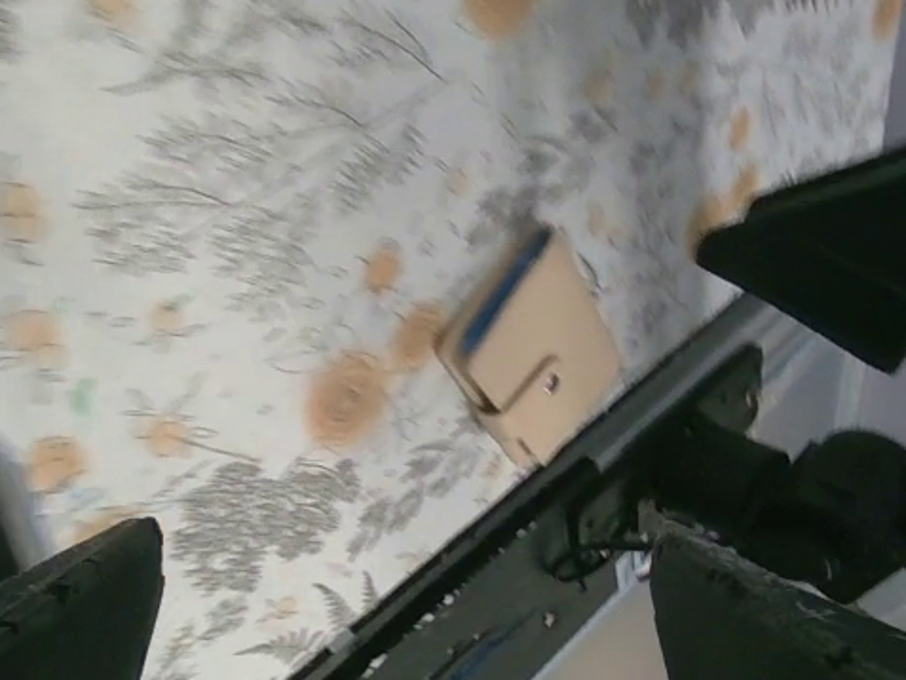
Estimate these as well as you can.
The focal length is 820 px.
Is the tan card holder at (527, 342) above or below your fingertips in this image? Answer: above
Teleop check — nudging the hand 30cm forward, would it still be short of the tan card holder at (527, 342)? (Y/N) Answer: N
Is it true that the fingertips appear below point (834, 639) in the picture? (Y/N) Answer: N
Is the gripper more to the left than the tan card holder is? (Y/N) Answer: Y
